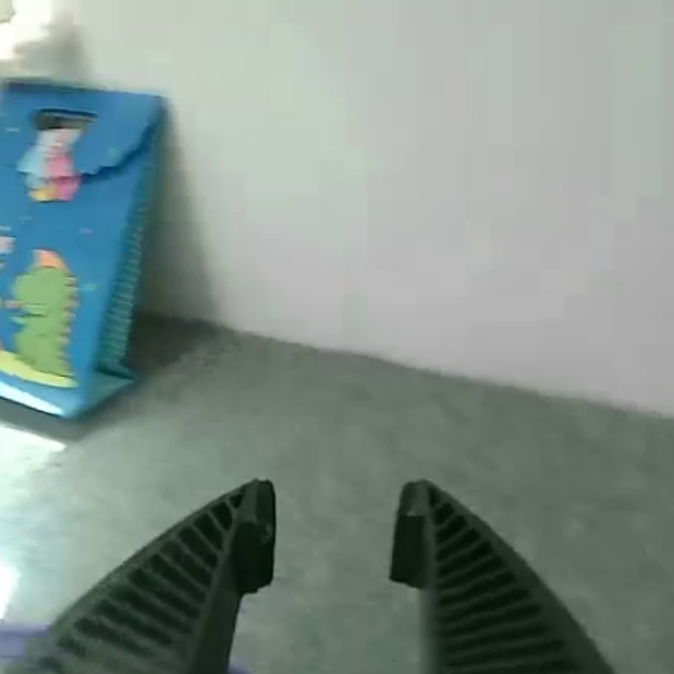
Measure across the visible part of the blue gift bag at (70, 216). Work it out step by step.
Physical size: about 26.8 cm
Endpoints: (20, 404), (104, 90)
Apparent size = sqrt((104 - 20)^2 + (404 - 90)^2) = 325 px
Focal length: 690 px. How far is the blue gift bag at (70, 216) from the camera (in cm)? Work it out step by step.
Depth = focal length * physical size / apparent size = 690 * 26.8 / 325 = 56.9 cm
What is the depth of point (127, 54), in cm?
55.3
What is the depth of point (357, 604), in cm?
39.1
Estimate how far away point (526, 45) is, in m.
0.396
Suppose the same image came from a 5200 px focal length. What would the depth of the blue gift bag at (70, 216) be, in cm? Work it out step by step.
Depth = focal length * physical size / apparent size = 5200 * 26.8 / 325 = 428.8 cm
